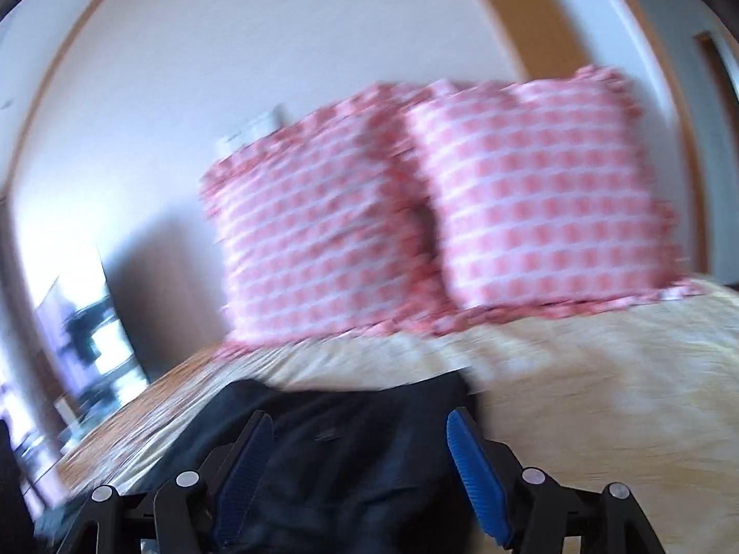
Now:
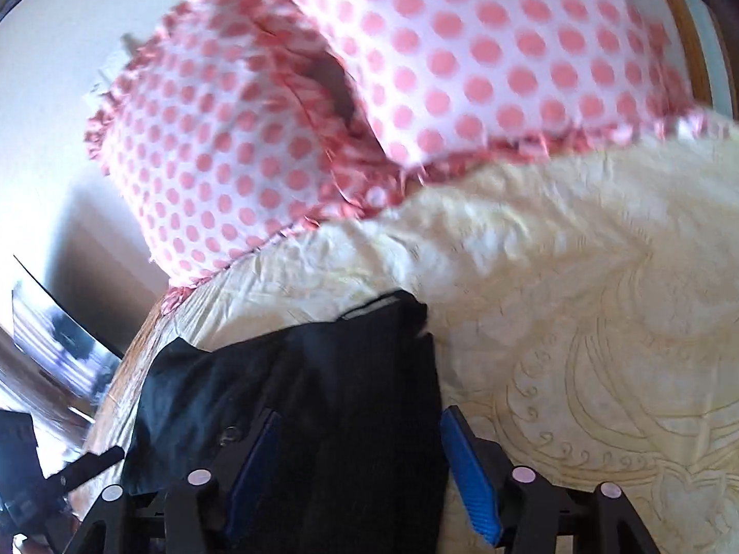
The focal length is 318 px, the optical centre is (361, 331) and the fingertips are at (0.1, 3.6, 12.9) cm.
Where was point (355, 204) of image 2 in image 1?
[425, 324]
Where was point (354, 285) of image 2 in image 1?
[416, 376]
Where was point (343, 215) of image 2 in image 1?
[414, 331]
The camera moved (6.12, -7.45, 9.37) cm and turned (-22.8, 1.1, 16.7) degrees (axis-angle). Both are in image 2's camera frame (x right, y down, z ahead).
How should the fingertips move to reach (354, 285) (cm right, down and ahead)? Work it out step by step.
In image 1: (416, 376)
Lens distortion: small
Corrected for the turn = (416, 376) rotated by (22.8, -1.1, -16.7) degrees = (403, 231)
Parallax in y = 231 - 285 = -54 px
Pixels from centre = 231 - 331 = -100 px
Depth = (focal length * move down - pixels from centre * move ahead) / parallax = (318 * (-7.45) - (-100) * 9.37) / (-54) = (-2369.1 - (-937)) / (-54) = -1432.1 / (-54) = 26.5 cm
Right of the camera = (x - centre x) * depth / focal length = (354 - 361) * 26.5 / 318 = -0.6 cm
Down from the camera = (y - centre y) * depth / focal length = (285 - 331) * 26.5 / 318 = -3.8 cm
From the fingertips = (right, down, depth) - fingertips = (-0.6, -3.8, 26.5) - (0.1, 3.6, 12.9) = (-0.7, -7.4, 13.6) cm
Is that point where the fingertips would close? no
